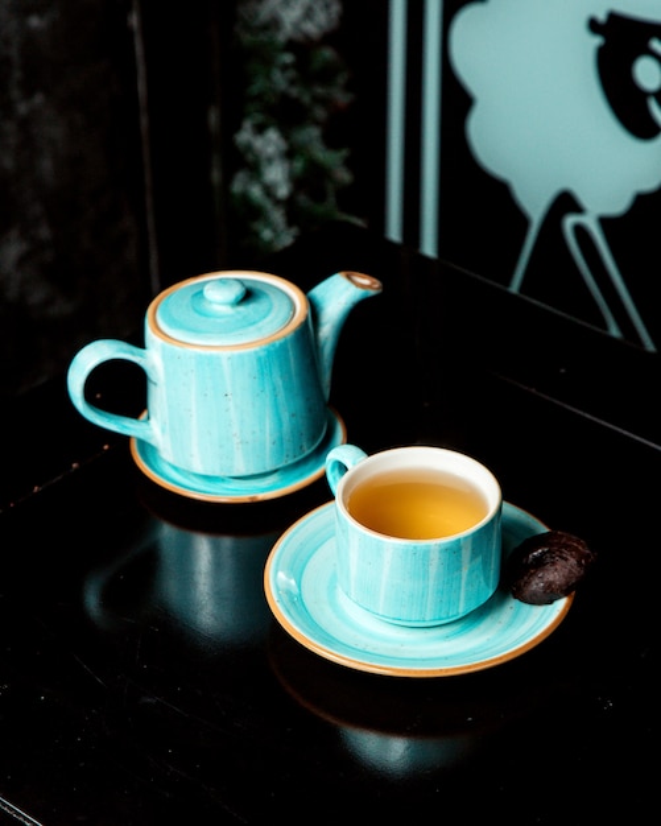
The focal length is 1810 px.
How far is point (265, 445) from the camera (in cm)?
99.1
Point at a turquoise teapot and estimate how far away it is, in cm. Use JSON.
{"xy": [231, 371], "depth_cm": 96.3}
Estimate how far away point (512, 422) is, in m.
1.097
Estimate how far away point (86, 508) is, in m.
1.028
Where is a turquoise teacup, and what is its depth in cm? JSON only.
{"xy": [416, 532], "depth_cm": 92.6}
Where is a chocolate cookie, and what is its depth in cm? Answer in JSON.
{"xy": [548, 566], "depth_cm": 91.5}
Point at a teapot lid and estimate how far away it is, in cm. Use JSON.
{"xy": [227, 308], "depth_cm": 98.7}
